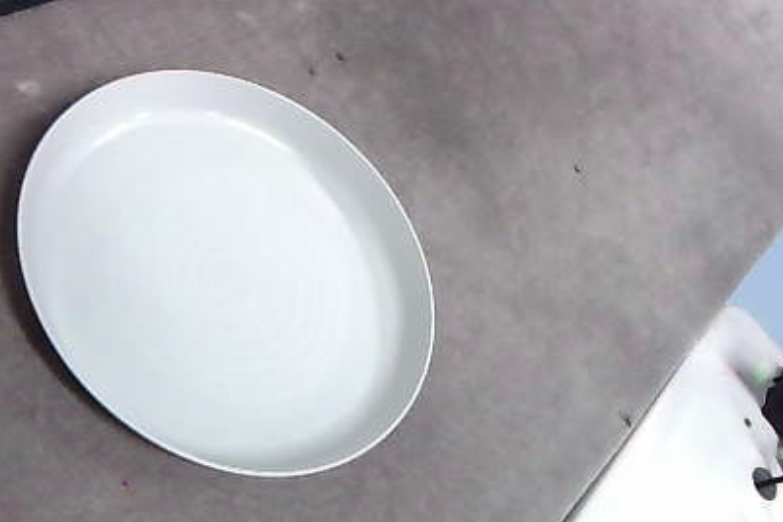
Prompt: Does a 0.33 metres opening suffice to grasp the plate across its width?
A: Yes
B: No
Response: A: Yes

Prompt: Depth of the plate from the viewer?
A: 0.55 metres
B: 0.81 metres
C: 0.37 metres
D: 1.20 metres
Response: C: 0.37 metres

